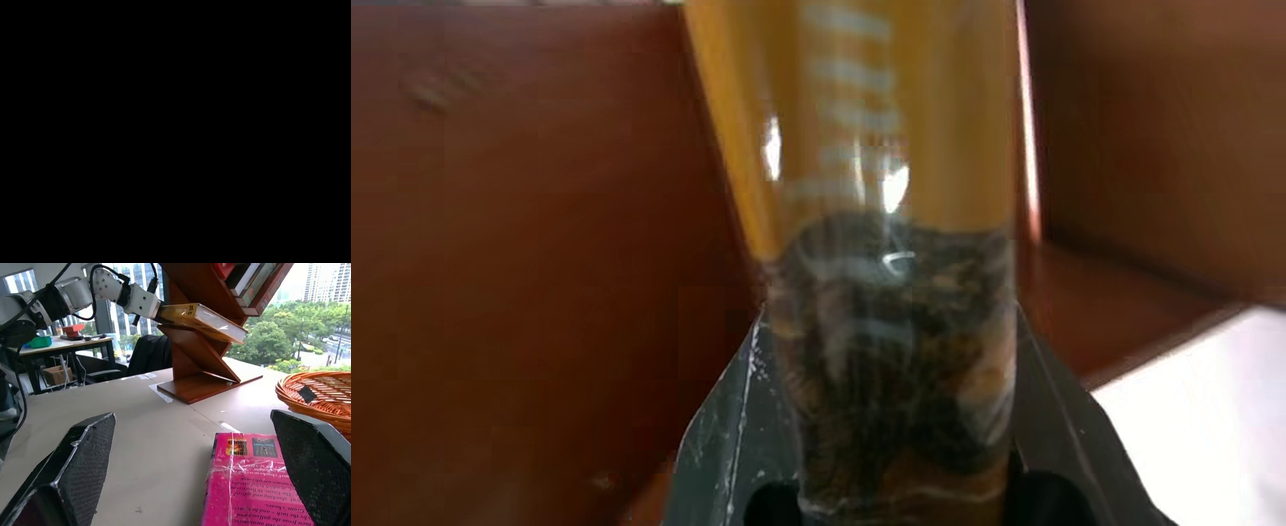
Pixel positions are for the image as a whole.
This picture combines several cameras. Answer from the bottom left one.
<question>Would the book @ [204, 318] be farther from the viewpoint than the spot at pixel [192, 335]?</question>
<answer>No</answer>
<question>the spot at pixel [85, 304] or the spot at pixel [222, 387] nearer to camera</question>
<answer>The spot at pixel [85, 304]</answer>
<question>how far past the spot at pixel [277, 501] is the spot at pixel [46, 311], depth-wise
Roughly is fine.</question>
<answer>About 165 mm</answer>
<question>Is the camera more than 1000 mm away from the spot at pixel [243, 312]?</question>
<answer>No</answer>
<question>how far apart the spot at pixel [222, 387] and the book @ [204, 318]
Roughly is fine.</question>
<answer>About 245 mm</answer>
